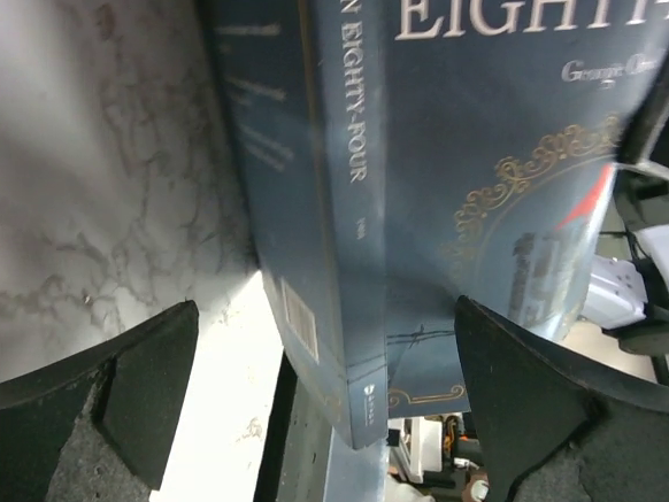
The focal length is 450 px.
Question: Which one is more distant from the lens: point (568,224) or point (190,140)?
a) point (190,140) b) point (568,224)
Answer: a)

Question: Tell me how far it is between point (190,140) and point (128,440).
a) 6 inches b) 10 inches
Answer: a)

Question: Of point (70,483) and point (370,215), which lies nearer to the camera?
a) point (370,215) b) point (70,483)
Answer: b)

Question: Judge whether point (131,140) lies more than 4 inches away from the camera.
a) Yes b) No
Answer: a)

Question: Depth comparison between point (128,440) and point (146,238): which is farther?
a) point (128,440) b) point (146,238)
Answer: b)

